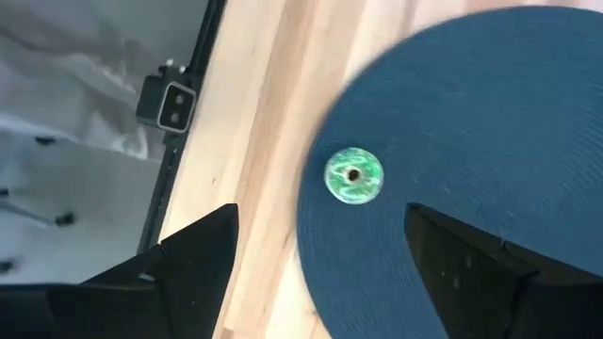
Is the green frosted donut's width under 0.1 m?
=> Yes.
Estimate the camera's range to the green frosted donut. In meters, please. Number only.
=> 0.278
